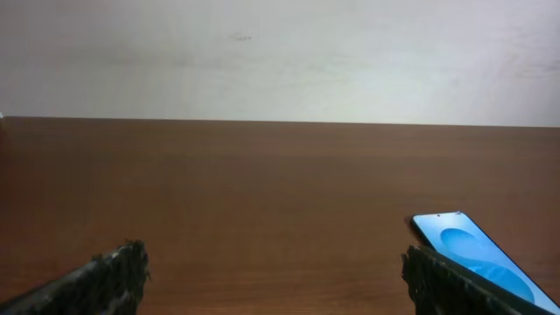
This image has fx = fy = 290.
Is the phone at (450, 232) left or right of the gripper, and by how much? right by 20.3 centimeters
Still short of the phone at (450, 232) after the jaws advance 10 centimeters straight ahead? Write 1 for yes and 0 for no. 1
